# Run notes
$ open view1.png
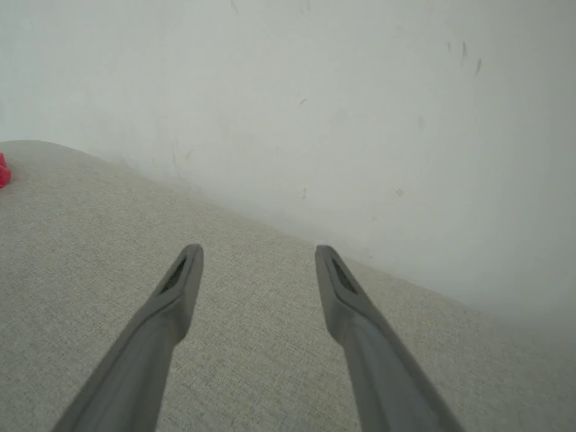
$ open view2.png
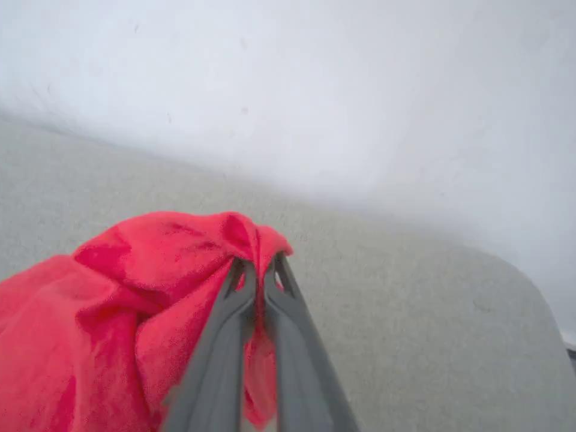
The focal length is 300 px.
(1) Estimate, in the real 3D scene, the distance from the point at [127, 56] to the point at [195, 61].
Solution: 10.4 cm
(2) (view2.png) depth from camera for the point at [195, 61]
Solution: 38.3 cm
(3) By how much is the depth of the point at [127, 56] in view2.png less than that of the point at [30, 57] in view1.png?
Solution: 21.4 cm
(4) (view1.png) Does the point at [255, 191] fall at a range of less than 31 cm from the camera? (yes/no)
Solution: no
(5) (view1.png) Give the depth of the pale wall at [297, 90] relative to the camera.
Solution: 39.1 cm
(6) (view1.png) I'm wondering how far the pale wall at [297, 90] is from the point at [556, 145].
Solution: 28.2 cm
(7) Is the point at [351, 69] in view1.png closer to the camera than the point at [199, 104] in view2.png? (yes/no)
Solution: yes
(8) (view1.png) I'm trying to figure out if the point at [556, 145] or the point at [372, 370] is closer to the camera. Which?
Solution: the point at [372, 370]
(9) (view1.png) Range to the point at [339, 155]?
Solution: 40.6 cm
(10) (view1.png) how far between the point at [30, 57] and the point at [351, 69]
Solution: 73.7 cm
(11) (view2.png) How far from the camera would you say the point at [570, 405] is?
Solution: 30.3 cm
